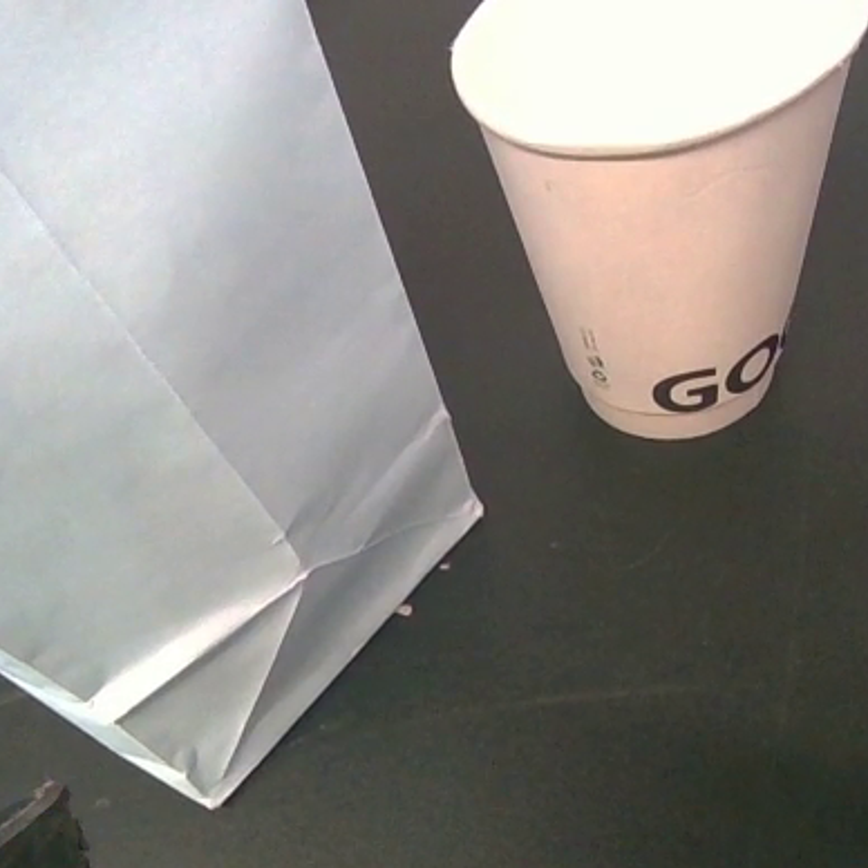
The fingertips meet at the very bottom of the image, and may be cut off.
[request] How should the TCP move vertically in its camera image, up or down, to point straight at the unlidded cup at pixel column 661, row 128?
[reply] Move the hand up.
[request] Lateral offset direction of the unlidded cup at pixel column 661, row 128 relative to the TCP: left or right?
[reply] Right, as far as I can tell.
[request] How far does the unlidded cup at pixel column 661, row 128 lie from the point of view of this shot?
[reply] That's 0.168 m.
